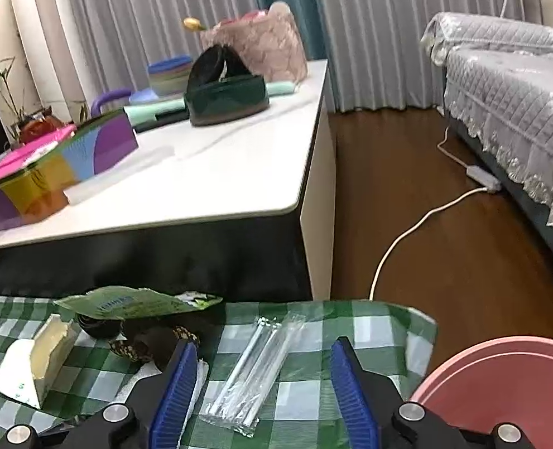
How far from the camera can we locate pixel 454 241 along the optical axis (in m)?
0.818

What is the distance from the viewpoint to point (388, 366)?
229mm

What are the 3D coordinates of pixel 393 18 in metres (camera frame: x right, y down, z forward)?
(0.677, -1.208, 1.644)

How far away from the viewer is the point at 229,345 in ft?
0.908

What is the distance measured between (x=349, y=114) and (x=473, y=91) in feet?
3.367

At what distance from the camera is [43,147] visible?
0.405 meters

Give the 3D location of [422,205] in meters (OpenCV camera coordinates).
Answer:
(0.448, -0.067, 0.990)

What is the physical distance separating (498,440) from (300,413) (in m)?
0.176

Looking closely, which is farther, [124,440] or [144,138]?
[144,138]

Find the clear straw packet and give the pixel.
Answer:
(258,373)

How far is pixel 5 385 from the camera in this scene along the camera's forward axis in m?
0.248

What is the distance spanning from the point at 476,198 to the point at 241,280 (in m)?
0.957

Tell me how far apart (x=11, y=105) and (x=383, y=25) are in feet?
7.043

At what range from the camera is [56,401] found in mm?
243

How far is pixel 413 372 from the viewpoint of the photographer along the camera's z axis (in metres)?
0.247

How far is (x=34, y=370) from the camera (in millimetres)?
206

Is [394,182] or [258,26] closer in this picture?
[258,26]

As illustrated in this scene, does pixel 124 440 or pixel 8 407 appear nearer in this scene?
pixel 124 440
